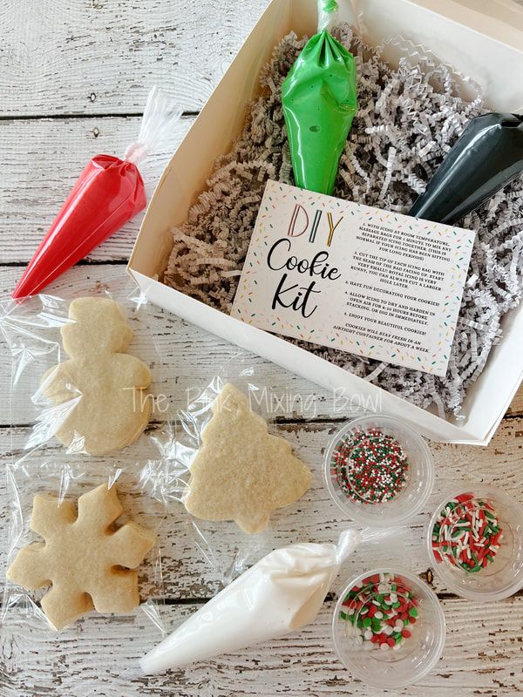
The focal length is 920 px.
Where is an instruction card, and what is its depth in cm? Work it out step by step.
Position in the image: (354, 278)
Opposite edges: (249, 248), (458, 307)
Size in pixels = √((458 − 249)² + (307 − 248)²) = 217 px
Real size ≈ 12.0 cm
Depth = focal length × real size ÷ size in pixels = 920 × 12.0 ÷ 217 = 50.9 cm
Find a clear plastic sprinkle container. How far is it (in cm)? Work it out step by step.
Position in the image: (388, 628)
Opposite edges: (376, 569), (401, 686)
Size in pixels = √((401 − 376)² + (686 − 569)²) = 120 px
Real size ≈ 6.8 cm
Depth = focal length × real size ÷ size in pixels = 920 × 6.8 ÷ 120 = 52.1 cm
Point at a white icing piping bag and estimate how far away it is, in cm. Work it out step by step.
Position in the image: (256, 605)
Opposite edges: (145, 673), (359, 542)
Size in pixels = √((359 − 145)² + (673 − 542)²) = 251 px
Real size ≈ 13.5 cm
Depth = focal length × real size ÷ size in pixels = 920 × 13.5 ÷ 251 = 49.5 cm
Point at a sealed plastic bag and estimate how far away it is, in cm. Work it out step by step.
Position in the image: (223, 486)
Opposite edges: (223, 366), (242, 570)
Size in pixels = √((242 − 223)² + (570 − 366)²) = 205 px
Real size ≈ 11.6 cm
Depth = focal length × real size ÷ size in pixels = 920 × 11.6 ÷ 205 = 52.1 cm
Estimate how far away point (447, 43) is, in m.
0.51
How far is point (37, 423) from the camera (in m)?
0.53
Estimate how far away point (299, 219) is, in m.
0.51
